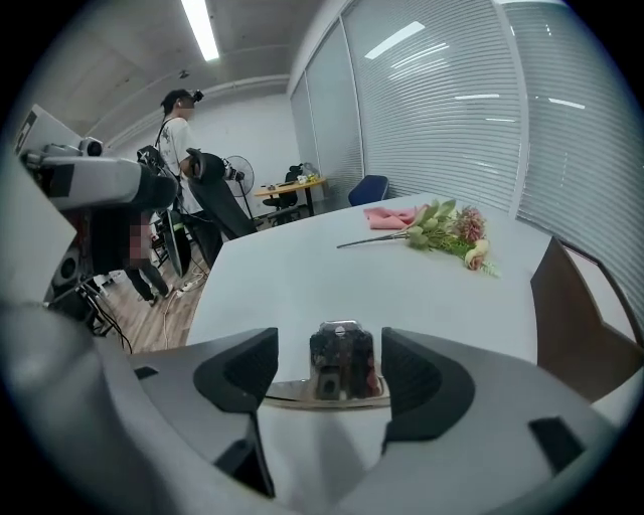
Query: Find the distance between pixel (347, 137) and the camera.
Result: ~1.23 metres
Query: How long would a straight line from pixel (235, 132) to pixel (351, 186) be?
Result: ~2.83 metres
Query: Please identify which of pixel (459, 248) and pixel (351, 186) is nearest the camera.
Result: pixel (459, 248)
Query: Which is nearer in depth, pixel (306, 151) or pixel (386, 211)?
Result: pixel (386, 211)
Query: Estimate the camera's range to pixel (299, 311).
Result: ~0.20 metres
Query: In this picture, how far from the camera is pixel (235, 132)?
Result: ~2.30 metres
